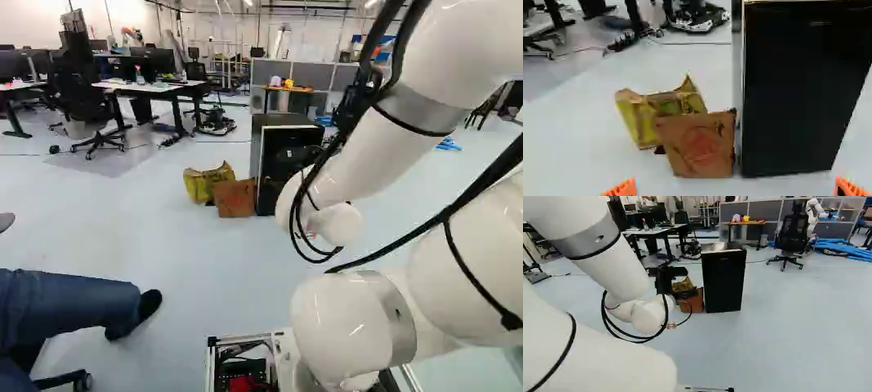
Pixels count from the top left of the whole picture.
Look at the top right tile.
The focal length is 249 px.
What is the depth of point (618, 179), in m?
1.21
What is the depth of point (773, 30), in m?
0.76
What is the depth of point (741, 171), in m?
1.19
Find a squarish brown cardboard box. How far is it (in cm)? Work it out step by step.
Location: (700, 145)
Edges: (665, 149), (733, 143)
Size in pixels = √((733 − 665)² + (149 − 143)²) = 68 px
Physical size ≈ 31.8 cm
Distance = focal length × physical size / size in pixels = 249 × 31.8 / 68 = 116.4 cm
